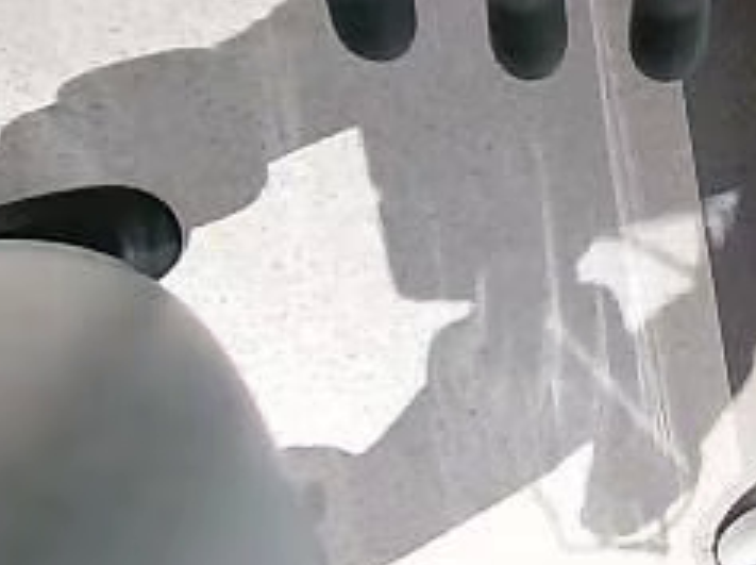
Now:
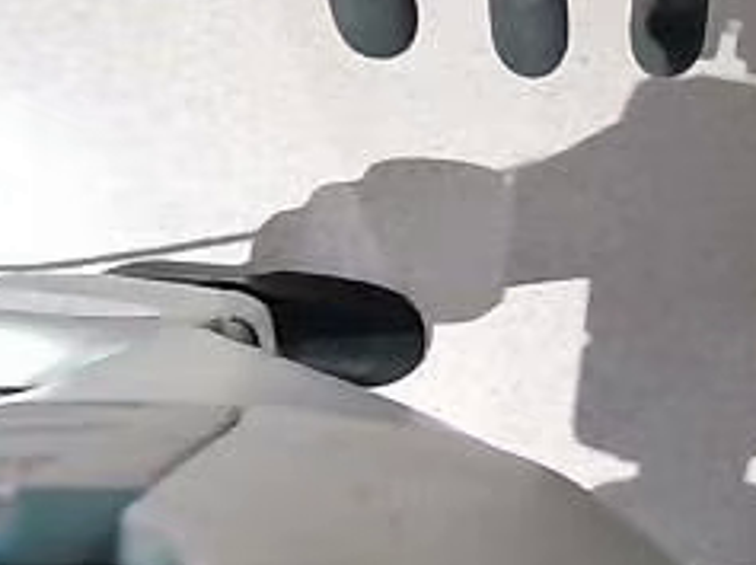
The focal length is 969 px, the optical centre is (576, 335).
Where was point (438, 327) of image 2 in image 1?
[197, 219]
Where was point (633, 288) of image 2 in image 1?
[386, 125]
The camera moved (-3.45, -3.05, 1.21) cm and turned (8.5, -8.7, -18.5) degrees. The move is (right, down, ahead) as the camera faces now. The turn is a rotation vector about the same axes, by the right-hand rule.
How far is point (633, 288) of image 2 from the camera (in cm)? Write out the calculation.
In image 1: (386, 125)
Lens distortion: small
Corrected for the turn = (386, 125) rotated by (-8.5, 8.7, 18.5) degrees = (587, 247)
Parallax in x = 587 − 633 = -46 px
Pixels from centre = 587 − 576 = 11 px
Depth = (focal length × move right − pixels from centre × move ahead) ÷ parallax = (969 × (-3.45) − 11 × 1.21) ÷ (-46) = (-3343.05 − 13.31) ÷ (-46) = -3356.36 ÷ (-46) = 73.0 cm
